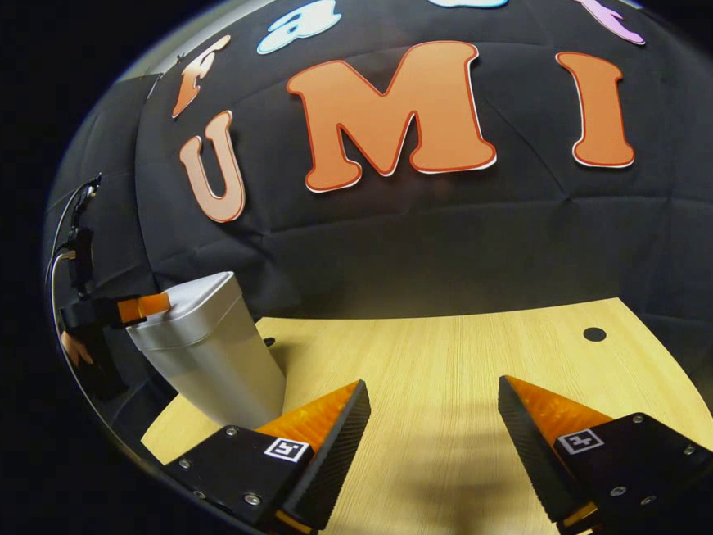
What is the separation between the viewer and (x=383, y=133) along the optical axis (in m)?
0.433

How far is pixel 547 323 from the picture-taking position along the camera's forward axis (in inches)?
18.35

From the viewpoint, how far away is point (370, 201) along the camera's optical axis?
1.717 ft

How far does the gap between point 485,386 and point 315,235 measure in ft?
1.650

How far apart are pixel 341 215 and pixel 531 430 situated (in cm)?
54.1

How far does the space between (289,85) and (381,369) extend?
0.707 meters

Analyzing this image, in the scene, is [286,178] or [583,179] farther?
[286,178]

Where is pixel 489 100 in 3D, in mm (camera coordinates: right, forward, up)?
(210, 335, 342)

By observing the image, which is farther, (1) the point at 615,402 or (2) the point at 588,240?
(2) the point at 588,240

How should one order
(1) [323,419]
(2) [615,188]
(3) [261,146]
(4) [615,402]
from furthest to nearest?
(3) [261,146] → (2) [615,188] → (4) [615,402] → (1) [323,419]

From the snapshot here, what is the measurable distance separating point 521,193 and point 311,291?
0.574 m

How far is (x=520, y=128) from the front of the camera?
343 millimetres

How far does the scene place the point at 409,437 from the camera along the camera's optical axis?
0.323 m

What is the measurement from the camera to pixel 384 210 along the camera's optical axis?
1.719 feet

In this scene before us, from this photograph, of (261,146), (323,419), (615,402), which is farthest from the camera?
(261,146)

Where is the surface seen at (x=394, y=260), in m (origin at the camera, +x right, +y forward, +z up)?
(0.083, 0.580, 0.018)

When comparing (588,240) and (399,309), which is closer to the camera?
(588,240)

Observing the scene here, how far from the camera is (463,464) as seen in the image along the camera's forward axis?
0.809 ft

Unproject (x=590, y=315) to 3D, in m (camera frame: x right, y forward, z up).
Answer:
(0.528, 0.423, -0.133)

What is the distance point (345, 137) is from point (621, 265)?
0.700m

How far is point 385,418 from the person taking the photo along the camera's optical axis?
1.231 feet

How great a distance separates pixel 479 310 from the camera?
0.584 metres

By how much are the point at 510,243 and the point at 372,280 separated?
12.99 inches
